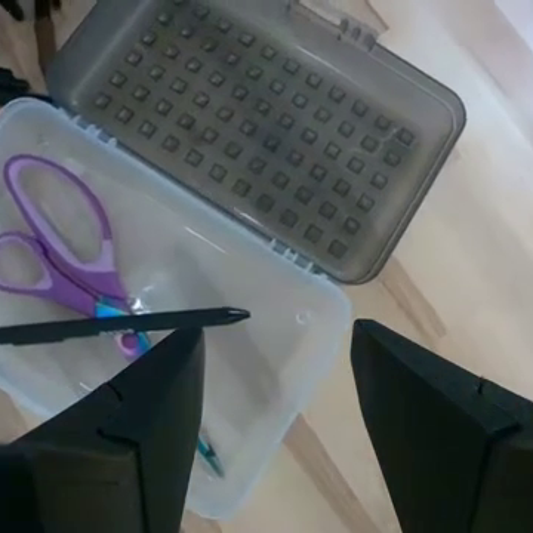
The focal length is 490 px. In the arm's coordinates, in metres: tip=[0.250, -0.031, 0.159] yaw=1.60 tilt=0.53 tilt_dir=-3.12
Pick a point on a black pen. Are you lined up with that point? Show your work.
Black pen: at (114, 326)
Where the gripper would land: (261, 350)
Error right in the picture ~ -0.084 m
Error up in the picture ~ 0.013 m
Picture right, in the arm's axes = (cos(yaw), sin(yaw)) = (cos(1.60), sin(1.60)) = (-0.029, 1.000)
Picture up, in the arm's axes = (-sin(yaw), cos(yaw)) = (-1.000, -0.029)
Move = error right * picture right + error up * picture up = -0.084 * (-0.029, 1.000) + 0.013 * (-1.000, -0.029) = (-0.011, -0.084) m
Target = tip + move = (0.250, -0.031) + (-0.011, -0.084) = (0.239, -0.115) m
Length of the move = sqrt((-0.011)**2 + (-0.084)**2) = 0.085 m
Lined up (within 0.02 m)? 0.085 >= 0.02, so no
